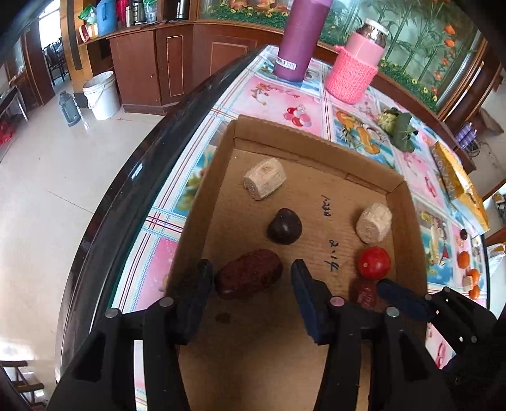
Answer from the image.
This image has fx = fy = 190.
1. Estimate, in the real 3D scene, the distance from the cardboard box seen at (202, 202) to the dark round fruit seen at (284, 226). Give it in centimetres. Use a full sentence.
The estimated distance from the dark round fruit seen at (284, 226) to the cardboard box seen at (202, 202) is 5.9 centimetres.
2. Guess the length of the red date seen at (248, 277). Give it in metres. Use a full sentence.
In the real world, the longest dimension of the red date seen at (248, 277) is about 0.045 metres.
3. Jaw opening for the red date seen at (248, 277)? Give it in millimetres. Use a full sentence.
The real width of the red date seen at (248, 277) is roughly 25 millimetres.
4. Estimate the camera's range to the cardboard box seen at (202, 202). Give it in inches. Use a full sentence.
The cardboard box seen at (202, 202) sits 5.1 inches from the camera.
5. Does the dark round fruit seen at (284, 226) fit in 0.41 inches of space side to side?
No.
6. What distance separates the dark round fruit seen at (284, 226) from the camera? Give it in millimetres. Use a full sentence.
From the lens, the dark round fruit seen at (284, 226) is about 137 millimetres away.
